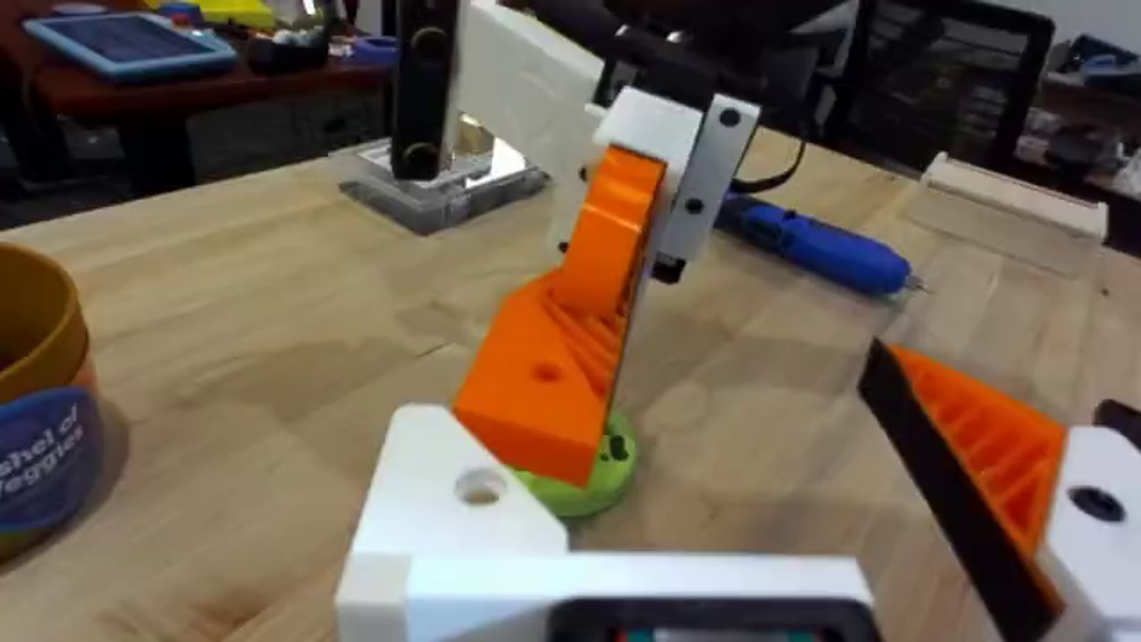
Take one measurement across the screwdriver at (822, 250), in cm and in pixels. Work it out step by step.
True span ≈ 4.3 cm
Opposite edges: (814, 272), (831, 227)
Span in pixels = √((831 − 814)² + (272 − 227)²) = 48 px
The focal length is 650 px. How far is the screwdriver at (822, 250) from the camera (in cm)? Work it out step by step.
Depth = focal length × true span / span in pixels = 650 × 4.3 / 48 = 58.2 cm
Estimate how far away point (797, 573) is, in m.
0.084
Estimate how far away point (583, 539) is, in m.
0.333
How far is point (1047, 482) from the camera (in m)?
0.112
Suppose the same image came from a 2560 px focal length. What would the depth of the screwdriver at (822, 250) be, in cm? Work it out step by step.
Depth = focal length × true span / span in pixels = 2560 × 4.3 / 48 = 229.3 cm
